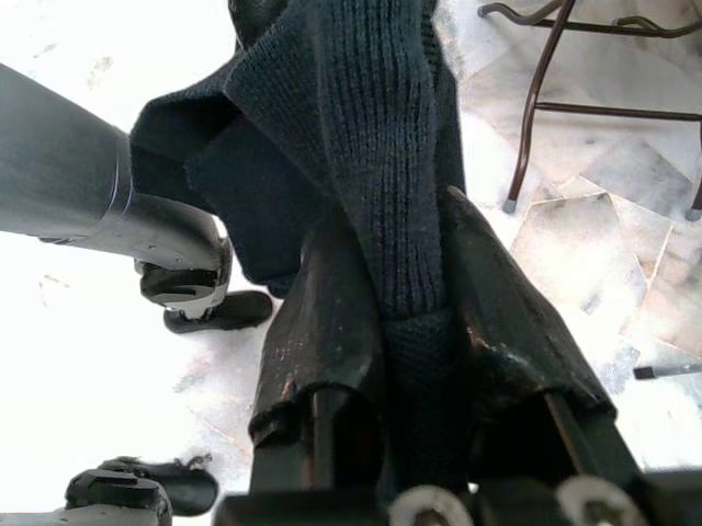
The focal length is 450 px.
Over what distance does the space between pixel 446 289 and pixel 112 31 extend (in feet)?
3.98

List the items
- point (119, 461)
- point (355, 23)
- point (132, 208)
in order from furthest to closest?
point (119, 461) > point (132, 208) > point (355, 23)

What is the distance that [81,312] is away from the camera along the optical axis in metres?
0.76

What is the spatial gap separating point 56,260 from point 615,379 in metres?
1.07

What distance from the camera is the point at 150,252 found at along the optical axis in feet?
1.18

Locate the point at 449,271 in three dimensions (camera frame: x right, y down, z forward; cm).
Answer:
(1.4, 0.2, 6.4)

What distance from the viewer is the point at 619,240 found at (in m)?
0.94

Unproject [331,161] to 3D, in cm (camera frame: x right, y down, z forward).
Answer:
(-0.3, -1.5, 6.8)

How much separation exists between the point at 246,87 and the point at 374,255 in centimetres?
3.8

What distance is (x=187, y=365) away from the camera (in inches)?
29.31

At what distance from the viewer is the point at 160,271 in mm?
420

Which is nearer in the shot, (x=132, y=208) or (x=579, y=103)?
(x=132, y=208)

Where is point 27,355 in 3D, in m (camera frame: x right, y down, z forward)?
(-0.552, 0.167, 0.733)

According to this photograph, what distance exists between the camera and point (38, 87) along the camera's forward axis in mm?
241

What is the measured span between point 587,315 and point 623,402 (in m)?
0.17

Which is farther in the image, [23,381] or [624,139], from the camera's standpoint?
[624,139]

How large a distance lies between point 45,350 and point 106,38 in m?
0.70

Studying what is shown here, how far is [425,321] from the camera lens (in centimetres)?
6.1

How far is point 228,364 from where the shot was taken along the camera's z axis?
2.468 feet

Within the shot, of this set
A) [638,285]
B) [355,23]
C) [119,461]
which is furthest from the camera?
[638,285]

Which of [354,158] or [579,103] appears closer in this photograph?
[354,158]

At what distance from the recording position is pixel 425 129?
2.47 inches
